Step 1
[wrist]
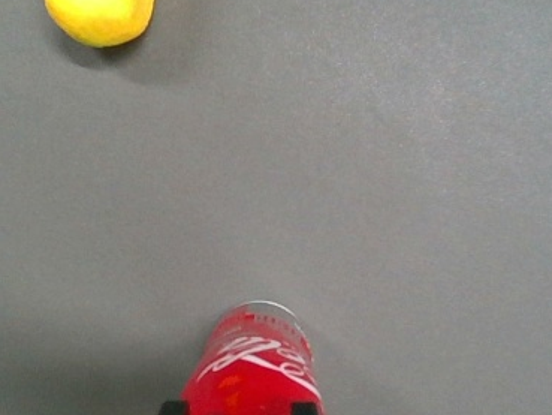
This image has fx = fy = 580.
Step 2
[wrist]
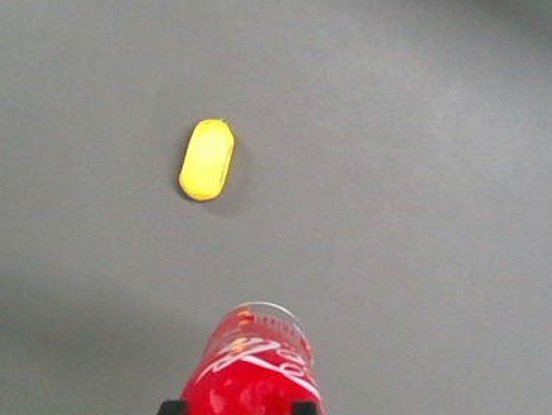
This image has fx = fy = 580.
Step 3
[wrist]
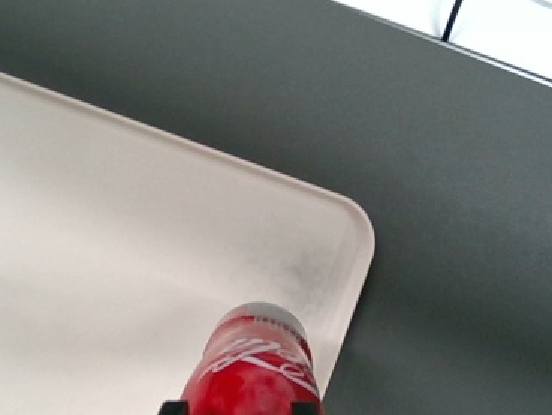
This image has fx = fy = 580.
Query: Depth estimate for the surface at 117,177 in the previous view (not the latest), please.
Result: around 608 mm
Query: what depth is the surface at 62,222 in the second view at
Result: around 608 mm
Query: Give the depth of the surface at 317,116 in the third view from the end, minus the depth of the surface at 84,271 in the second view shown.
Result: -316 mm
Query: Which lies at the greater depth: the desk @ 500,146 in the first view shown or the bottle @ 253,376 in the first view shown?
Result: the desk
